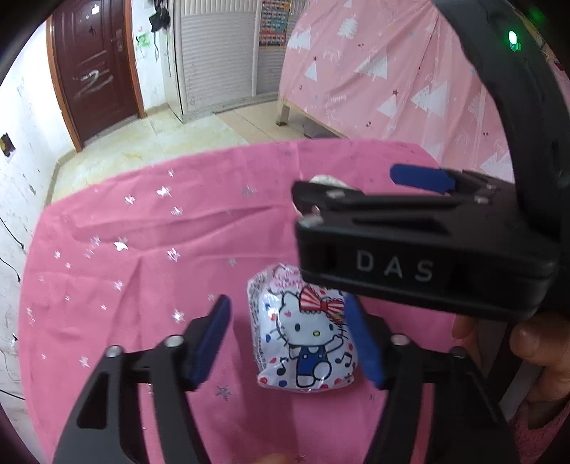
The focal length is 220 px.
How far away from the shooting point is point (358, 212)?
0.213ft

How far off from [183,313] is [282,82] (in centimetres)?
178.6

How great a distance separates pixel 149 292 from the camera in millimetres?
124

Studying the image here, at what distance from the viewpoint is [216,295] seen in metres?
0.13

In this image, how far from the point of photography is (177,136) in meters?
1.49

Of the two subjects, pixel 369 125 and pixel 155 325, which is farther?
pixel 369 125

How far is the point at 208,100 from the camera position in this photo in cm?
160.6

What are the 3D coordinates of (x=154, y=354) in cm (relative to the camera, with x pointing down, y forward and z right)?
(4.1, 6.2, -4.9)

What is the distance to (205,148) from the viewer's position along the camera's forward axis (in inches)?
55.52

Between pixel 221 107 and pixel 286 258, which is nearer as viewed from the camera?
pixel 286 258

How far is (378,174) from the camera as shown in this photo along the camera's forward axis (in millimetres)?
223

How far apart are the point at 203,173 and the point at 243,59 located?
2047 millimetres

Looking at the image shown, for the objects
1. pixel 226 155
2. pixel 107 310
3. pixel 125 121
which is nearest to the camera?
pixel 107 310

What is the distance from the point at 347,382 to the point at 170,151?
1747mm

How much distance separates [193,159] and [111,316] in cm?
16.7

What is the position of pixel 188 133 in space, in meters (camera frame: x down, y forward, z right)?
(-0.908, 1.518, -0.808)

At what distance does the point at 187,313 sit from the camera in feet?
0.40

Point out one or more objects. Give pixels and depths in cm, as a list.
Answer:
- counter (143,250): 14.0 cm
- tissue pack (303,332): 10.3 cm
